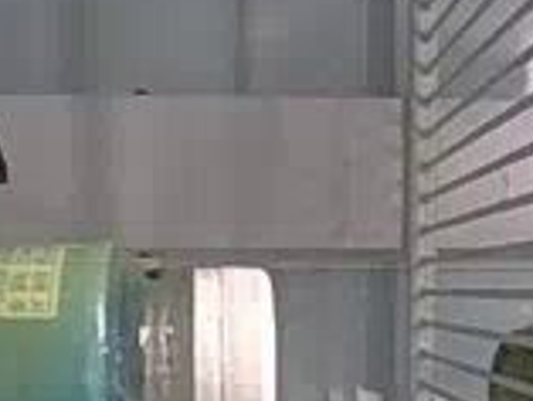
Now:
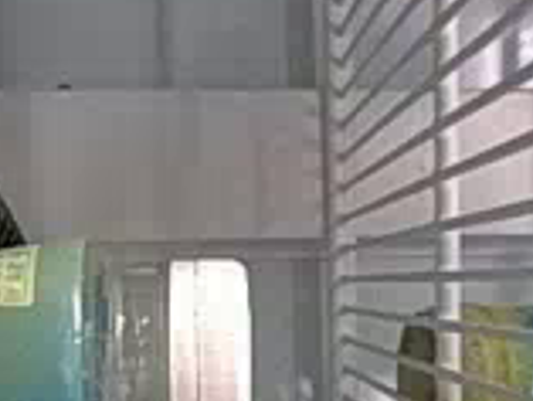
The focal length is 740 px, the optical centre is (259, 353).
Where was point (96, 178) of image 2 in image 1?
[172, 183]
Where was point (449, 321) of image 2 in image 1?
out of view
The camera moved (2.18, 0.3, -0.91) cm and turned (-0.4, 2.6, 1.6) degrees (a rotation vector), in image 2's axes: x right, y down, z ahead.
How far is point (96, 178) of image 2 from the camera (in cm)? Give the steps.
Same point in image 1: (172, 183)
Lens distortion: small
Without the rotation = (172, 183) rotated by (0.4, -2.6, -1.6) degrees = (133, 179)
Disparity in x = 133 - 96 = 37 px
Pixels from centre = 133 - 259 = -126 px
Depth = (focal length · move right - pixels from centre · move ahead) / disparity = (740 · 2.18 - (-126) · (-0.91)) / 37 = (1613.2 - 114.66) / 37 = 1498.54 / 37 = 40.5 cm
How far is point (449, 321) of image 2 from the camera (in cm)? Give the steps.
Same point in image 1: out of view, so can't triangulate
Depth by eye ≈ 25.0 cm
